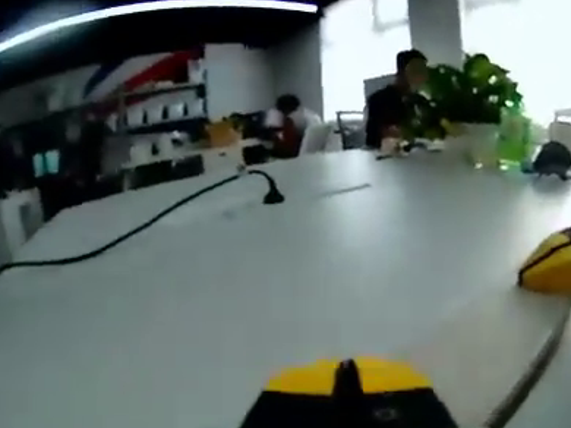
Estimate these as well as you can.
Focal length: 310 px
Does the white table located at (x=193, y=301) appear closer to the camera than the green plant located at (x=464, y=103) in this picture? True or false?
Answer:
True.
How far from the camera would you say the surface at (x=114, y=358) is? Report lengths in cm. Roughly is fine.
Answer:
18 centimeters.
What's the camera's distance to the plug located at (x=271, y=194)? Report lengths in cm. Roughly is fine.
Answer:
54 centimeters.
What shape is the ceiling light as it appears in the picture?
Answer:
A long, thin, curved strip
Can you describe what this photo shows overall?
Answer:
A large pale tabletop fills most of the view, with a black cable lying across it and yellow-and-black gripper parts at the near edge. Beyond it is a blurry office-like room with people sitting, a leafy plant, shelves and bright windows. A long strip of light runs along the ceiling.
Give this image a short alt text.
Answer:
Robot gripper's view over an office table
